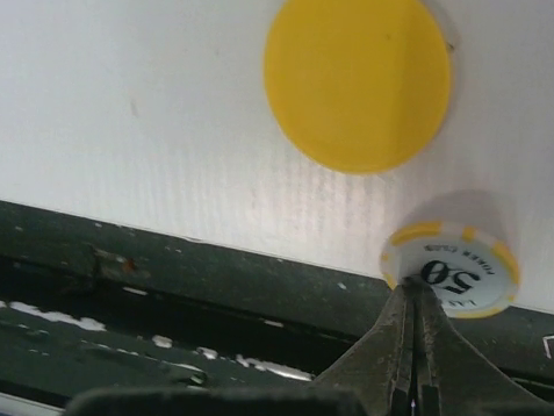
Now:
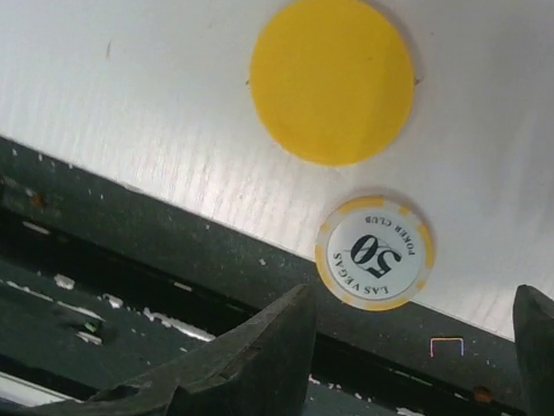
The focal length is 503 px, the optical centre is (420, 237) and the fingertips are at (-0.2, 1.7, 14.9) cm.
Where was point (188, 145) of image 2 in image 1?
[234, 185]
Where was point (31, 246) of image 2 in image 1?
[131, 311]
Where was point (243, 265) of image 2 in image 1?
[323, 292]
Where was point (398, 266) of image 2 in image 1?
[479, 284]
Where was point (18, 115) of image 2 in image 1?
[81, 194]
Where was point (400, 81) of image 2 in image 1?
[427, 56]
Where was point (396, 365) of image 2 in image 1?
[511, 371]
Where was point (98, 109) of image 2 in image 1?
[144, 170]
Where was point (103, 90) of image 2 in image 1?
[143, 150]
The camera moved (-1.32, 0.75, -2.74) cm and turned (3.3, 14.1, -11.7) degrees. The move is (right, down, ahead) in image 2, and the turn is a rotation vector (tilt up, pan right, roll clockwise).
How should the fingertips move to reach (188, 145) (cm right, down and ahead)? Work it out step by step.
Match in image 1: (234, 185)
Lens distortion: small
With the camera's turn undone = (234, 185) rotated by (-3.3, -14.1, 11.7) degrees = (93, 154)
Parallax in x = 93 - 188 = -95 px
Pixels from centre = 93 - 420 = -327 px
Depth = (focal length * move right - pixels from centre * move ahead) / parallax = (503 * (-1.32) - (-327) * (-2.74)) / (-95) = (-663.96 - 895.98) / (-95) = -1559.94 / (-95) = 16.4 cm
Right of the camera = (x - centre x) * depth / focal length = (188 - 420) * 16.4 / 503 = -7.6 cm
Down from the camera = (y - centre y) * depth / focal length = (145 - 237) * 16.4 / 503 = -3.0 cm
Offset = (right, down, depth) - fingertips = (-7.6, -3.0, 16.4) - (-0.2, 1.7, 14.9) = (-7.4, -4.7, 1.5) cm
Between the fingers? no
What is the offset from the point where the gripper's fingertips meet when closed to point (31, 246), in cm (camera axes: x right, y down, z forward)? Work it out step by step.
Match in image 1: (131, 311)
Lens distortion: small
With the camera's turn undone = (131, 311) rotated by (-3.3, -14.1, 11.7) degrees = (-83, 271)
Parallax in x = -83 - 31 = -114 px
Pixels from centre = -83 - 420 = -503 px
Depth = (focal length * move right - pixels from centre * move ahead) / parallax = (503 * (-1.32) - (-503) * (-2.74)) / (-114) = (-663.96 - 1378.22) / (-114) = -2042.18 / (-114) = 17.9 cm
Right of the camera: about -14.0 cm
Down from the camera: about 0.3 cm
Offset = (right, down, depth) - fingertips = (-14.0, 0.3, 17.9) - (-0.2, 1.7, 14.9) = (-13.8, -1.4, 3.0) cm
Between the fingers? no
